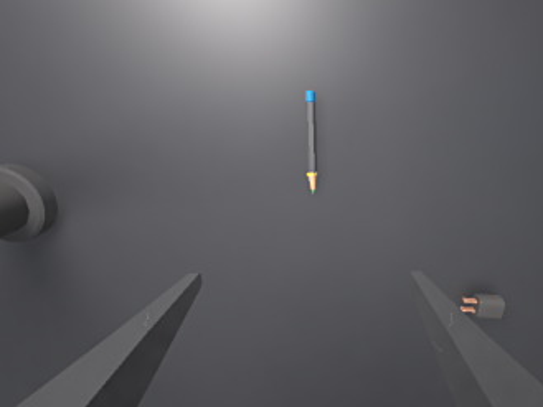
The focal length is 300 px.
whats the distance to the charger near (486, 305) from the gripper fingers
Use a full sentence.
The straight-line distance between the gripper tips and the charger near (486, 305) is 0.313 m.
Left or right of the gripper: the surface at (423, 383)? Use a full sentence.
With the gripper as reference, the surface at (423, 383) sits to the right.
Up or down in my own frame, to aim at the pencil near (311, 137)? Use a full sentence.
As shown by the wrist cam, the gripper reaches the pencil near (311, 137) in aim by moving up.
remaining end effector advance to the pencil near (311, 137)? Use a full sentence.
The remaining forward travel before the fingers are even with the pencil near (311, 137) is 0.198 m.
How far to go forward till I'm level with the surface at (423, 383)? Use a full sentence.
In the pointing direction, the distance still to close between the jaws and the surface at (423, 383) is 0.199 m.
